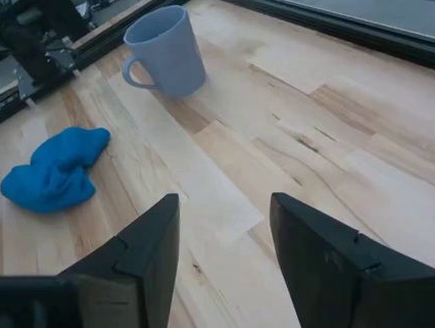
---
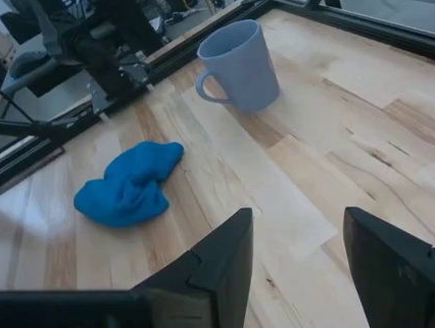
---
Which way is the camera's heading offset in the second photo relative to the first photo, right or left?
Left
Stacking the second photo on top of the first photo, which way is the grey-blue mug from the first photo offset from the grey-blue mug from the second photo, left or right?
Left
